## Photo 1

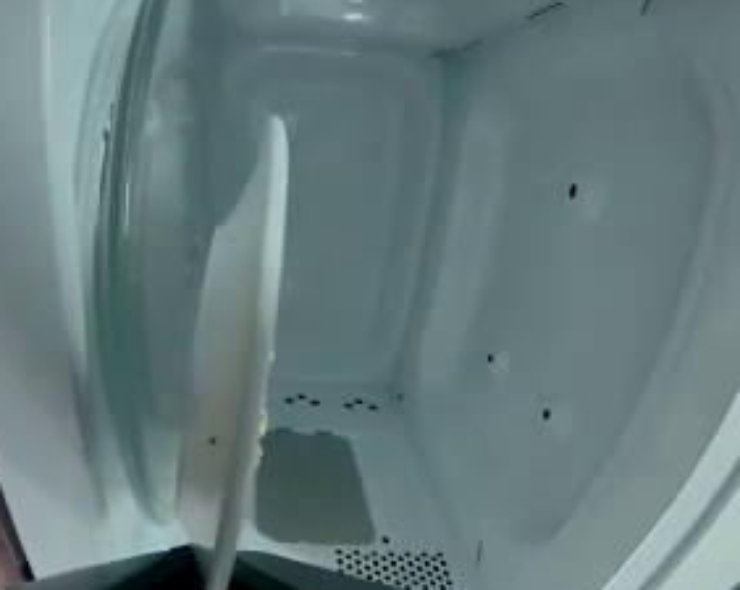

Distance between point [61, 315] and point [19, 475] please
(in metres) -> 0.048
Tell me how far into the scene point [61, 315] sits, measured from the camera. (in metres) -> 0.059
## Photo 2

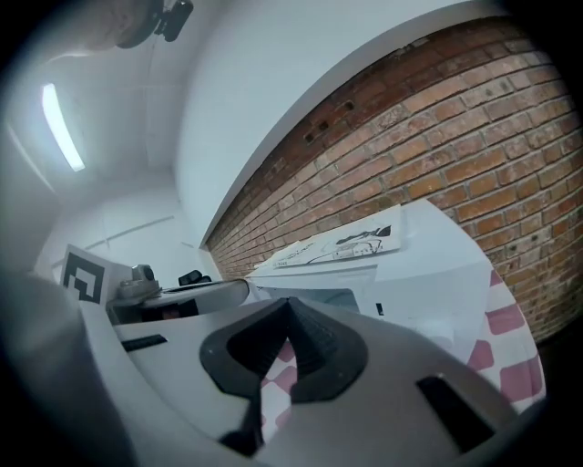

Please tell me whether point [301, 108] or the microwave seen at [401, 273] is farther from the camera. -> point [301, 108]
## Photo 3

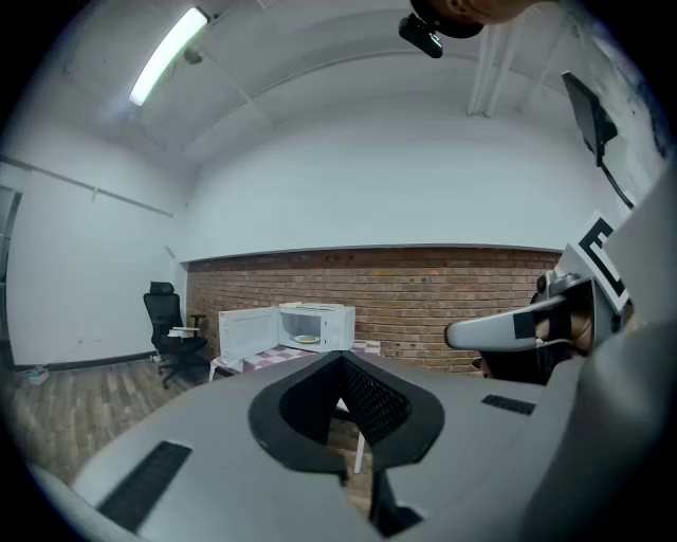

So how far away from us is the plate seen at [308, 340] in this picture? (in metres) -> 0.910
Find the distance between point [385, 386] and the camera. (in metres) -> 0.065
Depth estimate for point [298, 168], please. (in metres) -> 1.279
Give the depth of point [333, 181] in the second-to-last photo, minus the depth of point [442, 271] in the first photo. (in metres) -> 0.166
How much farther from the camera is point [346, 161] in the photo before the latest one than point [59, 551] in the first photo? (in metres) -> 0.361
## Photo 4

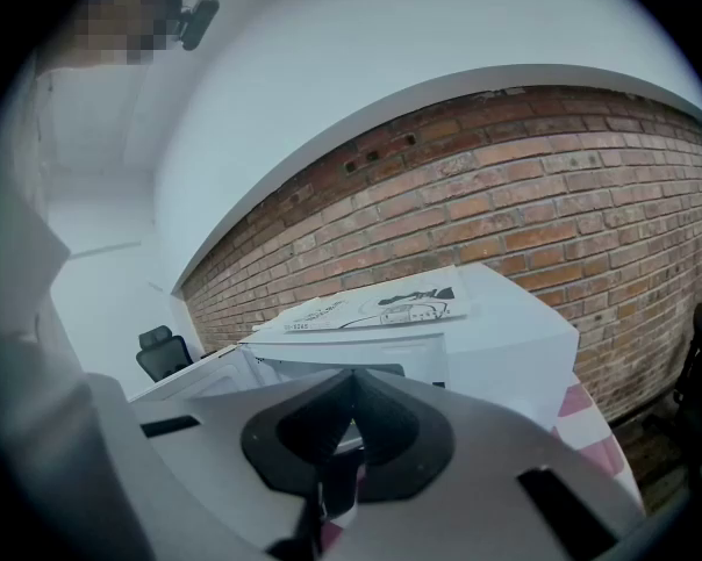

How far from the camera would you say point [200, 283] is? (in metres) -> 1.241
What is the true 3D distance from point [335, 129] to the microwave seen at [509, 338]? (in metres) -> 0.533
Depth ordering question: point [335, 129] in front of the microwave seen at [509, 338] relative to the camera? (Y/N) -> N
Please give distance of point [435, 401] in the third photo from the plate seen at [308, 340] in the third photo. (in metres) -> 0.965
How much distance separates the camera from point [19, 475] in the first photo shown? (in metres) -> 0.063
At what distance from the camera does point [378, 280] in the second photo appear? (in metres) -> 0.103
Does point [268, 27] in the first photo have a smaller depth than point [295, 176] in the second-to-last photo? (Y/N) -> Y
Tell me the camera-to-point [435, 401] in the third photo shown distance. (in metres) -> 0.047
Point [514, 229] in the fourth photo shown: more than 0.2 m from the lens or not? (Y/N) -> Y
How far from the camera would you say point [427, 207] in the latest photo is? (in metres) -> 0.427
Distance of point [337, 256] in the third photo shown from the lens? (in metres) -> 1.247
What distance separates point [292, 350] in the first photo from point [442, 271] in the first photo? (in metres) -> 0.135
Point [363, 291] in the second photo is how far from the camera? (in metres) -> 0.146
